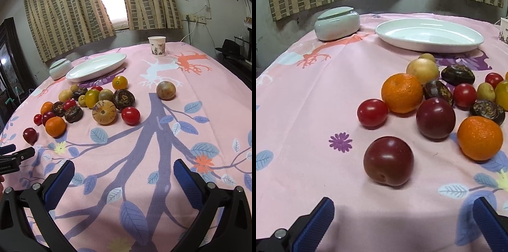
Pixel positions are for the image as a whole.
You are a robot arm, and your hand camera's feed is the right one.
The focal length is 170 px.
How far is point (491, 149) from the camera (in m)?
0.136
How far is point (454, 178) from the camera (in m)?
0.142
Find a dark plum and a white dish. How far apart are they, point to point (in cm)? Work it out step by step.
Dark plum: pixel (388, 161), depth ≈ 12.1 cm
White dish: pixel (428, 36), depth ≈ 35.2 cm
Gap in the image plane ≈ 30.0 cm
Depth gap = 35.2 − 12.1 = 23.1 cm
Total distance = √(gap in the image plane² + depth gap²) = √(30.0² + 23.1²) = 37.9 cm
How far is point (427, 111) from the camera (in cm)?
15.3
